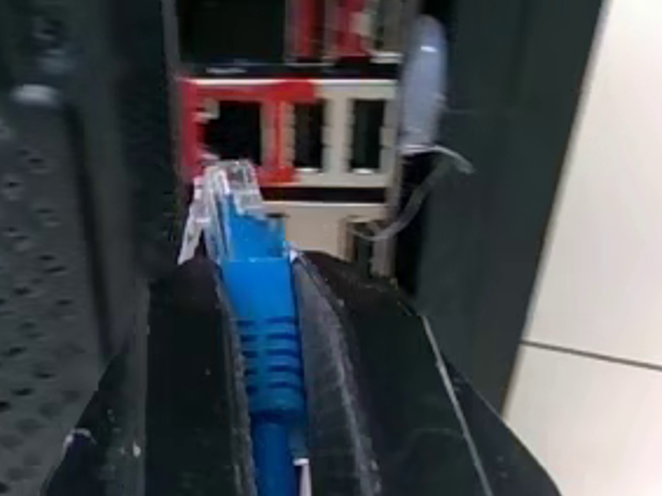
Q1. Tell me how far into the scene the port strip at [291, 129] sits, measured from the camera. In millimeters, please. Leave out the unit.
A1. 137

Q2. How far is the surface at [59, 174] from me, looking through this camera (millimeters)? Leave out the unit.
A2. 136

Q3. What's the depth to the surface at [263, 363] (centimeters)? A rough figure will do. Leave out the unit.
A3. 9

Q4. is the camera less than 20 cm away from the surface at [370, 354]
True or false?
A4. true

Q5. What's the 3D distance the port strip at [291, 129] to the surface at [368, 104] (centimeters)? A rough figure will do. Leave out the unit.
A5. 1

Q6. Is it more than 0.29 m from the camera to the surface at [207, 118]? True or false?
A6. false

